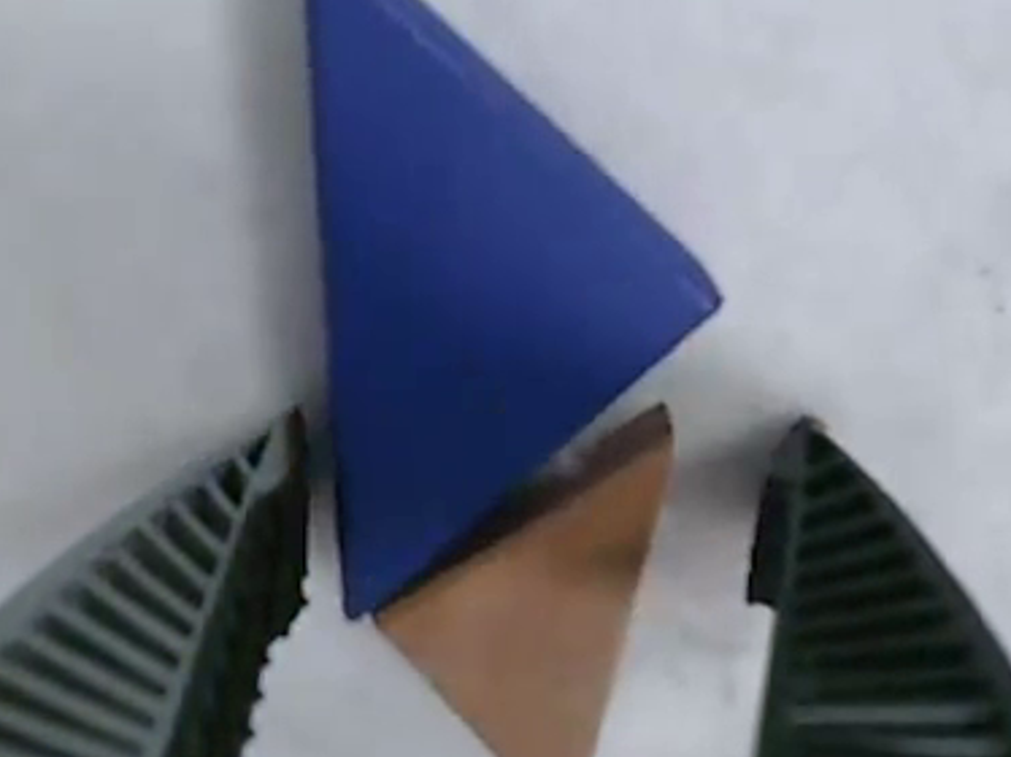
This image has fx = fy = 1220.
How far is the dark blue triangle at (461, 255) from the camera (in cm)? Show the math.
Physical size ≈ 2.8 cm
Opposite edges: (324, 264), (678, 243)
Size in the image = √((678 − 324)² + (264 − 243)²) = 355 px
Depth = focal length × physical size / size in the image = 1220 × 2.8 / 355 = 9.6 cm
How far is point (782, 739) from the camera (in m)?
0.08
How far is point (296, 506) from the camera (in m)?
0.11
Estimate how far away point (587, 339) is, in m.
0.10
